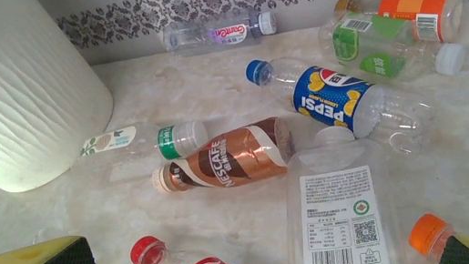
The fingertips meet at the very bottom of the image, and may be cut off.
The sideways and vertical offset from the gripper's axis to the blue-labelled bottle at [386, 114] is 0.110 m to the right and 0.066 m down.
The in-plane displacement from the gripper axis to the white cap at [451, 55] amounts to 0.187 m to the right and 0.027 m down.
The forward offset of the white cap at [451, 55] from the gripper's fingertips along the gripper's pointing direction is 0.280 m.
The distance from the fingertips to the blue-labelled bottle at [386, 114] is 0.261 m.
